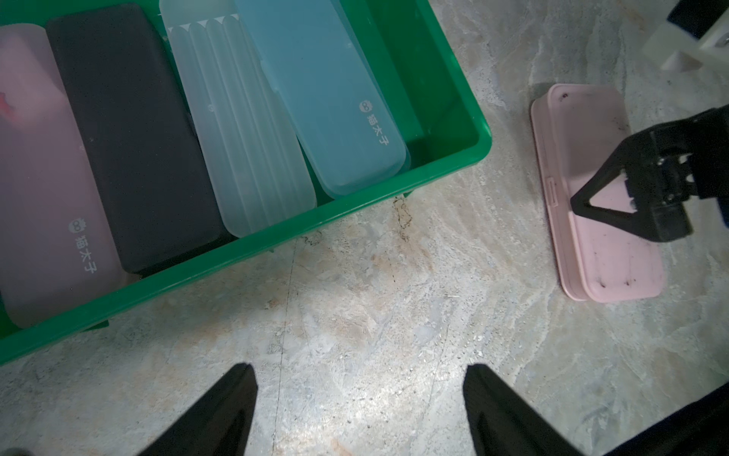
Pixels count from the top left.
the green storage box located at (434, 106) offset from the fingertips along pointing direction:
19.2 centimeters
end effector tip to the black case located at (133, 117) distance:
23.7 centimeters
the green storage box side relative to gripper (left/right):
right
